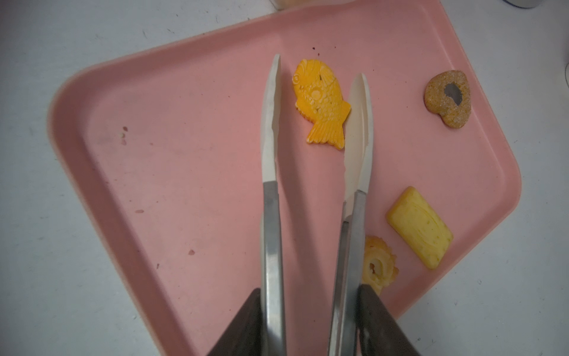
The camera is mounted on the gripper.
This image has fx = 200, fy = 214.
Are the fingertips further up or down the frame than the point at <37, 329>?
In the frame, the fingertips appear further up.
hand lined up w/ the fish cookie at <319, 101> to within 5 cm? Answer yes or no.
No
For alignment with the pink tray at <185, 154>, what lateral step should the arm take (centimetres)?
Should be 7.9 cm left.
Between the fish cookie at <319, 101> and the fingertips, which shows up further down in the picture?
In the picture, the fingertips appear further down.
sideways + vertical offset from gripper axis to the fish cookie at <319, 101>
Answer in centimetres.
Move 1.2 cm right and 7.4 cm up.
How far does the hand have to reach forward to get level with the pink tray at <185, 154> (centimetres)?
Still 6.4 cm.
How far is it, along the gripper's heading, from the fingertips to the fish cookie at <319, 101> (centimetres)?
The fish cookie at <319, 101> is 9.4 cm ahead.
